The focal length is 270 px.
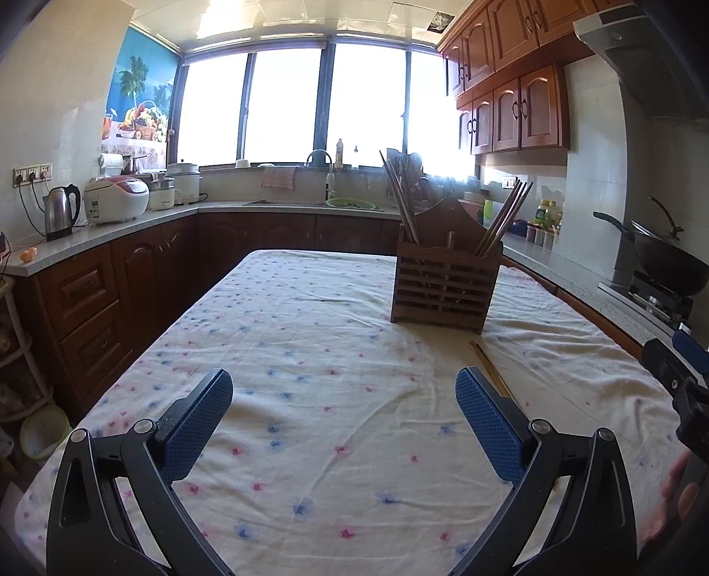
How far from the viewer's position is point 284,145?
76.29 inches

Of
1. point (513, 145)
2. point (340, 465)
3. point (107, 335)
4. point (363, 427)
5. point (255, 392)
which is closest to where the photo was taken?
point (340, 465)

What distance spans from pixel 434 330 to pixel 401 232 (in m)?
0.144

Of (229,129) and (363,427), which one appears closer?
(363,427)

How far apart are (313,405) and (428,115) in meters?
2.328

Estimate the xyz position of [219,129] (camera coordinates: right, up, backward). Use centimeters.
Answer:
(-102.6, 136.1, -184.6)

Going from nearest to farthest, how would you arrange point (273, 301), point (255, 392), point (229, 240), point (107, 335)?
point (255, 392) < point (273, 301) < point (107, 335) < point (229, 240)

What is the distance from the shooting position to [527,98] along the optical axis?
0.842 metres

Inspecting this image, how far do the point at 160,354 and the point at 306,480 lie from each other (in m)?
0.219

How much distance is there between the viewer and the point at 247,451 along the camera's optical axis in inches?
6.72

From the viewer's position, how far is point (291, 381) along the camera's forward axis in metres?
0.253

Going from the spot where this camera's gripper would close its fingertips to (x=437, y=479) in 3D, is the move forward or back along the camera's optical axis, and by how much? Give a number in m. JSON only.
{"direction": "forward", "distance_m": 0.024}

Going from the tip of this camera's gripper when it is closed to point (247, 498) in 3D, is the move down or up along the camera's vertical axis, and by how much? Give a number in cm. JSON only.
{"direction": "down", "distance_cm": 10.1}

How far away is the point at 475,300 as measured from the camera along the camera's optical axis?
353 mm

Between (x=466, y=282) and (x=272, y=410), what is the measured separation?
0.289m

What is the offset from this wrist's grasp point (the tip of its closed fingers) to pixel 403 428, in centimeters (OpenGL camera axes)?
(5.2, -8.0, -7.4)

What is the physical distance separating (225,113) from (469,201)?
2.060 metres

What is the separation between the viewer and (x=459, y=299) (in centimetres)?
35.7

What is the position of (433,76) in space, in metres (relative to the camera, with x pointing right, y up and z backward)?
(0.771, 1.798, -1.675)

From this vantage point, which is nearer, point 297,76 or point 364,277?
point 364,277

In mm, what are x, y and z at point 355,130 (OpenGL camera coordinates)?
(113, 1253, -1884)

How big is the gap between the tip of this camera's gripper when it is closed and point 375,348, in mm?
199

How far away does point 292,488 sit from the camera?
14.7cm

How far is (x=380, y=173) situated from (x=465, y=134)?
0.717 m

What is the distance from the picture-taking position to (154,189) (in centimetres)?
125.6

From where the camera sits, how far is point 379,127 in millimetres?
1873

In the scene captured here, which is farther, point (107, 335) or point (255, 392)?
point (107, 335)
